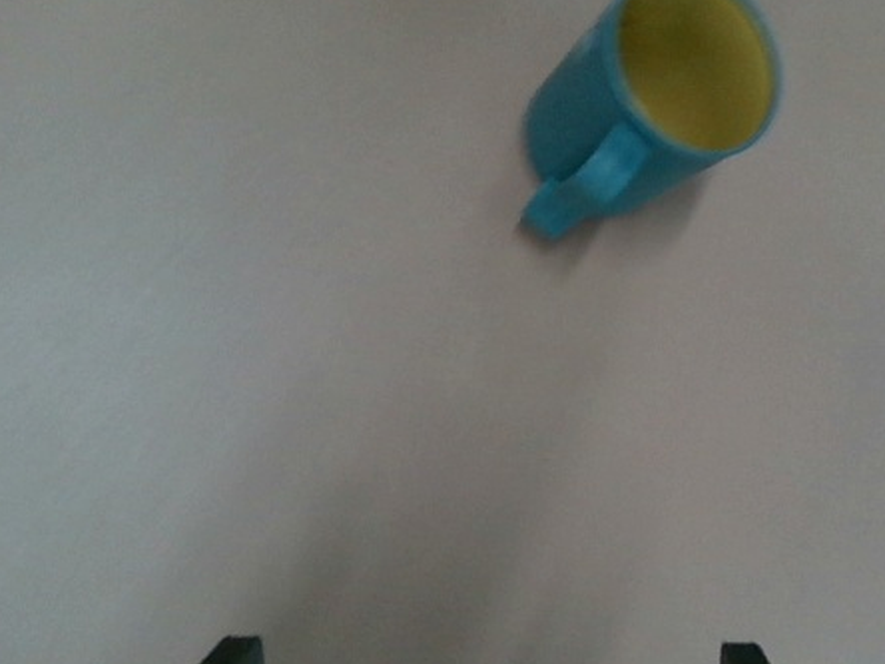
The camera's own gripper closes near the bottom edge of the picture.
Along the gripper's pointing direction, how far is the fingertip plane from the handle in cm?
16.9 cm

Along the gripper's pointing direction, how far is the fingertip plane from the cup in cm?
19.4 cm

how far left or right do the fingers have to go to be in line with the handle
Give it in cm.
2.1 cm to the right

What side-to-side motion aligns the claw with the cup in cm?
6.5 cm to the right

